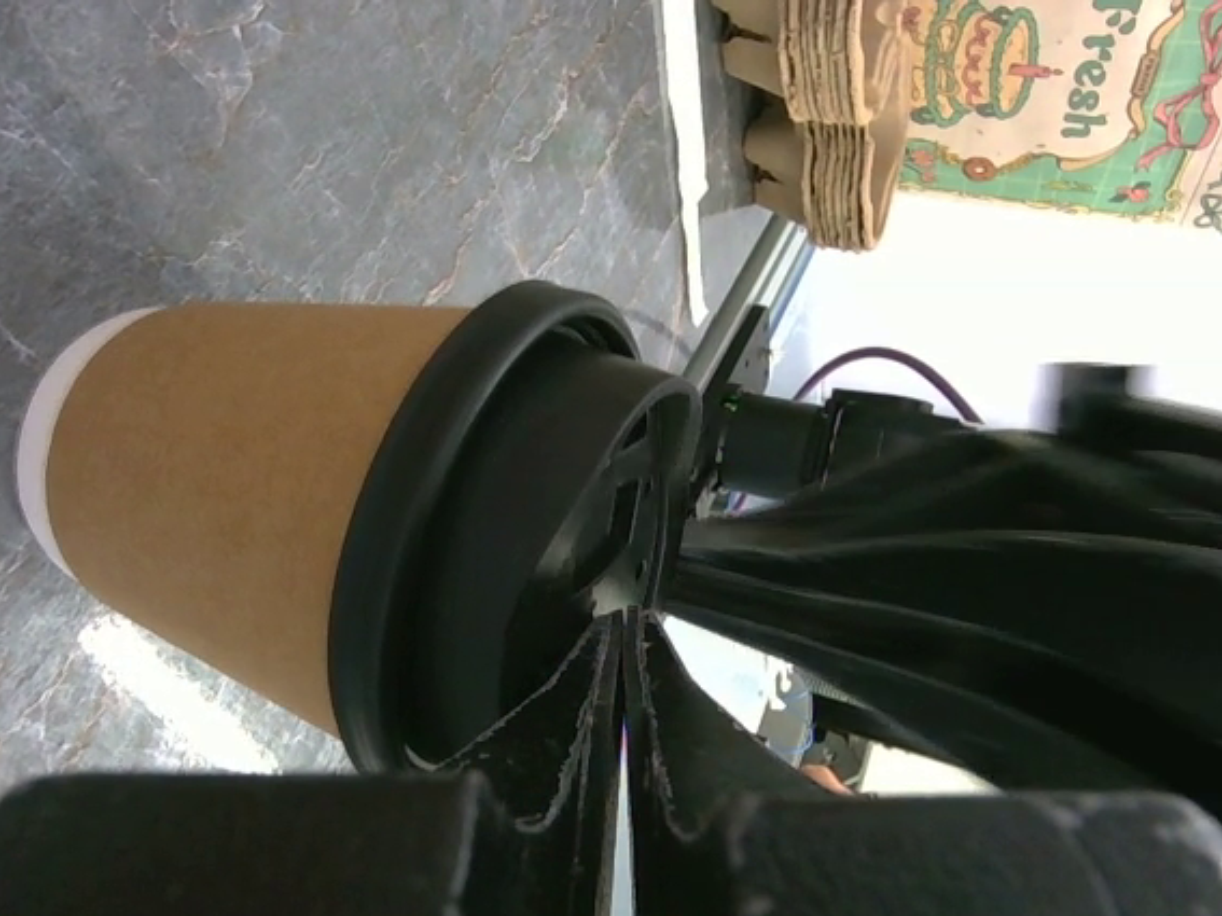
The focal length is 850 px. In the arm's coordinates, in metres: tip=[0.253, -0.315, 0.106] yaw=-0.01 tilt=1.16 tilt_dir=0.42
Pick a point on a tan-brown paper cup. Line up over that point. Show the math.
Tan-brown paper cup: at (199, 440)
Where the gripper would land: (616, 625)
Offset right in the image ≈ -0.034 m
Offset up in the image ≈ 0.040 m
Image right, in the arm's axes = (cos(yaw), sin(yaw)) = (cos(-0.01), sin(-0.01)) = (1.000, -0.010)
Image up, in the arm's axes = (-sin(yaw), cos(yaw)) = (0.010, 1.000)
Move = offset right * image right + offset up * image up = -0.034 * (1.000, -0.010) + 0.040 * (0.010, 1.000) = (-0.034, 0.040) m
New position = tip + move = (0.253, -0.315) + (-0.034, 0.040) = (0.219, -0.275) m
Length of the move = sqrt((-0.034)^2 + 0.040^2) = 0.052 m
Lined up already (within 0.02 m)? 0.052 >= 0.02, so no
